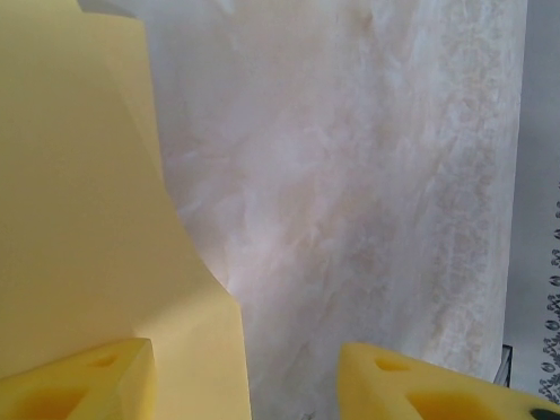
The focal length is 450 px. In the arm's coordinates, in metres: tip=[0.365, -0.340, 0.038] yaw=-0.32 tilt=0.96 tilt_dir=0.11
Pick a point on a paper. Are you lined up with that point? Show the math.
Paper: pixel (24, 151)
Going straight down, the gripper lands at: (186, 340)
Error right in the picture: about -0.036 m
Error up in the picture: about 0.044 m
Picture right, in the arm's axes = (cos(yaw), sin(yaw)) = (cos(-0.32), sin(-0.32)) = (0.949, -0.315)
Picture up, in the arm's axes = (-sin(yaw), cos(yaw)) = (0.315, 0.949)
Move = error right * picture right + error up * picture up = -0.036 * (0.949, -0.315) + 0.044 * (0.315, 0.949) = (-0.020, 0.053) m
Target = tip + move = (0.365, -0.340) + (-0.020, 0.053) = (0.345, -0.287) m
Distance to move = sqrt((-0.020)^2 + 0.053^2) = 0.057 m
Lined up (within 0.02 m)? 0.057 >= 0.02, so no
